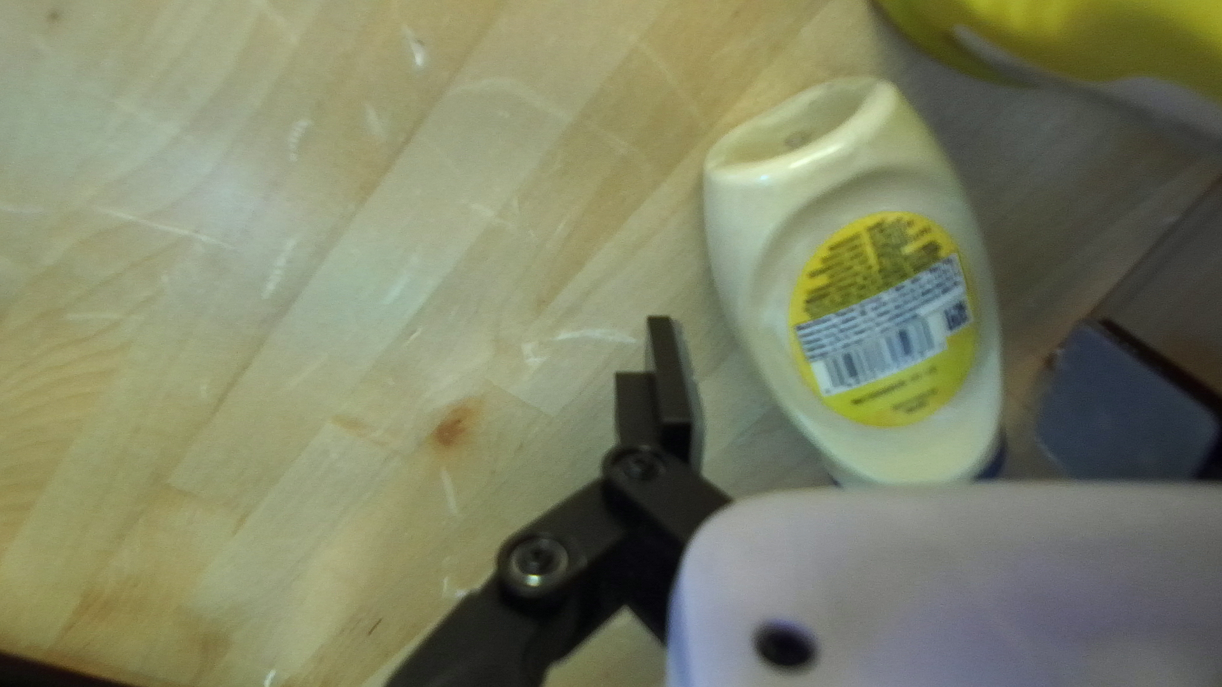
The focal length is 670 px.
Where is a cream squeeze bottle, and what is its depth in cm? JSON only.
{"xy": [764, 243], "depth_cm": 14.8}
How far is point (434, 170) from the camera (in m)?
0.169
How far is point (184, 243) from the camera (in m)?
0.174
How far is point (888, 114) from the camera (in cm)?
14.0
